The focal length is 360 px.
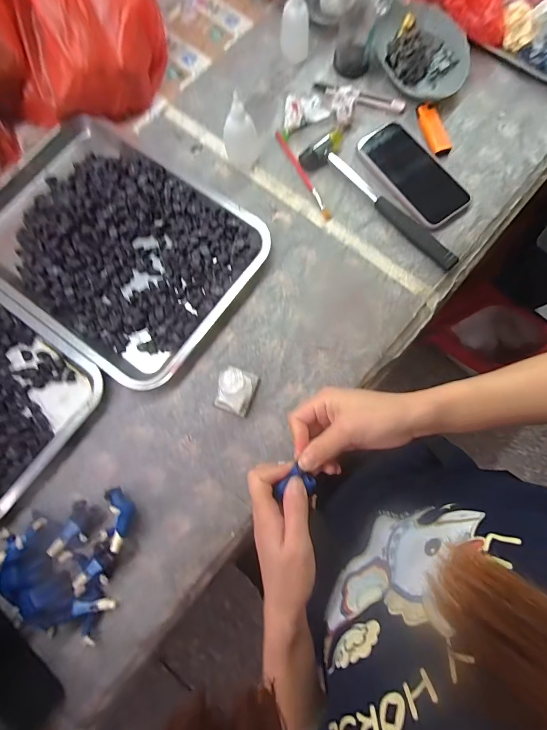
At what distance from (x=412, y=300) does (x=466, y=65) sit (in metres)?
0.349

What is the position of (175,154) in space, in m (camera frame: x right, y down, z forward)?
(-0.134, -0.287, 0.486)

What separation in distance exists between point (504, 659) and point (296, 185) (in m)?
0.504

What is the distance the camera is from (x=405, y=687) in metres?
0.205

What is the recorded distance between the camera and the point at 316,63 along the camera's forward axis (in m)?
0.531

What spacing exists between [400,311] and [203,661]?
1.163m

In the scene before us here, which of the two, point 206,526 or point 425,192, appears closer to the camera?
point 206,526

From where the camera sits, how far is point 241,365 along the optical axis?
17.09 inches

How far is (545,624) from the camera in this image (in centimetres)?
15.6

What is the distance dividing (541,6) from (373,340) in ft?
1.616

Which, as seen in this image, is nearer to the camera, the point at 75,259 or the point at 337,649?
the point at 337,649

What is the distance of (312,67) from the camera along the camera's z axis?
20.88 inches

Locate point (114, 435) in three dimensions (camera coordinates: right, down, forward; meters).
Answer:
(-0.189, 0.084, 0.424)

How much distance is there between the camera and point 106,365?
1.389 feet

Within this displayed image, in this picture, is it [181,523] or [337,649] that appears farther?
[181,523]

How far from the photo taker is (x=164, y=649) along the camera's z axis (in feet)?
3.341

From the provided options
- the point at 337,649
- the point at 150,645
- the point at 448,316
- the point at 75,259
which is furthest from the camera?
the point at 448,316

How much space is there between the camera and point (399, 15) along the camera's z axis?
0.526 metres

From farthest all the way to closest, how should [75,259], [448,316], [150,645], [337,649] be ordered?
[448,316], [75,259], [150,645], [337,649]

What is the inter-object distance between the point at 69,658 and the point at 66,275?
429 mm

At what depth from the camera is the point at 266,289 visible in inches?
17.98

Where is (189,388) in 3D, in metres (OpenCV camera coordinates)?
(-0.102, 0.028, 0.430)

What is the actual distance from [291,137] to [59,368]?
0.437 metres
